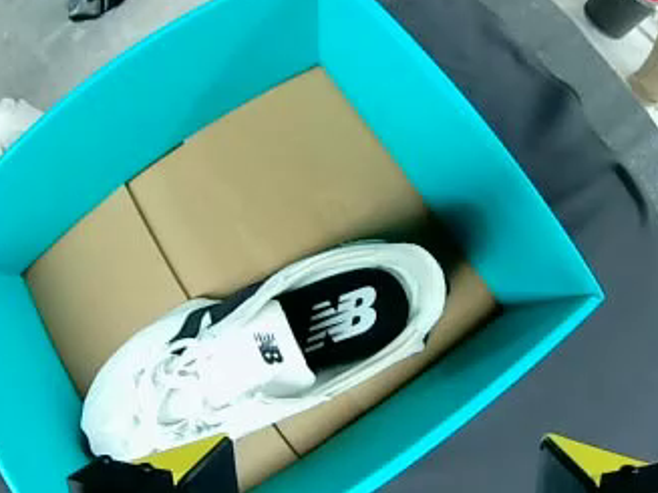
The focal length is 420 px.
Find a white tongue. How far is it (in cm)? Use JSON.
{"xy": [258, 355], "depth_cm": 23.1}
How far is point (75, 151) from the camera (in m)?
0.233
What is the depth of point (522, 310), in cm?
30.5
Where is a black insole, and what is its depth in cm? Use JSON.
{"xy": [347, 314], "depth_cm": 29.1}
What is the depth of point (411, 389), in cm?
31.3
